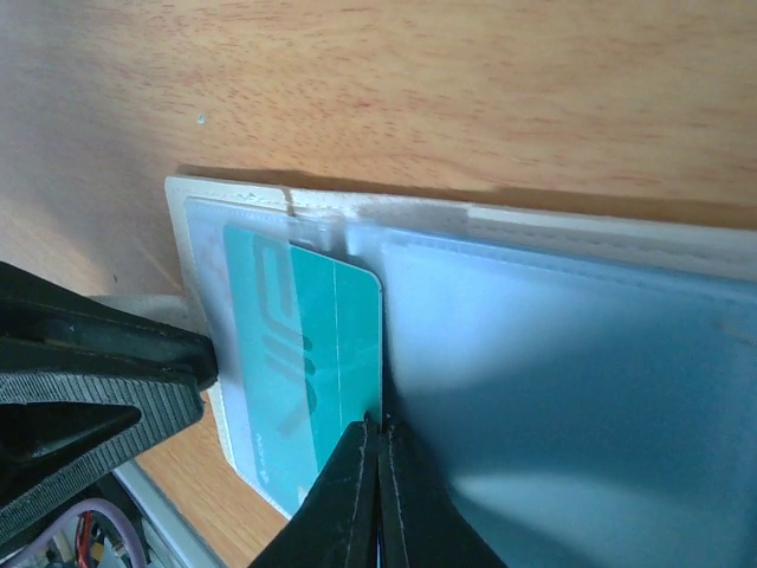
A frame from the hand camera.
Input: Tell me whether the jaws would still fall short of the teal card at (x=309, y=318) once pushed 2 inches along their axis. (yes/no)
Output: no
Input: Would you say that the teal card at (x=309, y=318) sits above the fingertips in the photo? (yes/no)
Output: yes
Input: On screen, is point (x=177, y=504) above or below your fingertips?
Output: below
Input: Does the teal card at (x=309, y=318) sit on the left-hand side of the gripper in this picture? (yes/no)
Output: yes
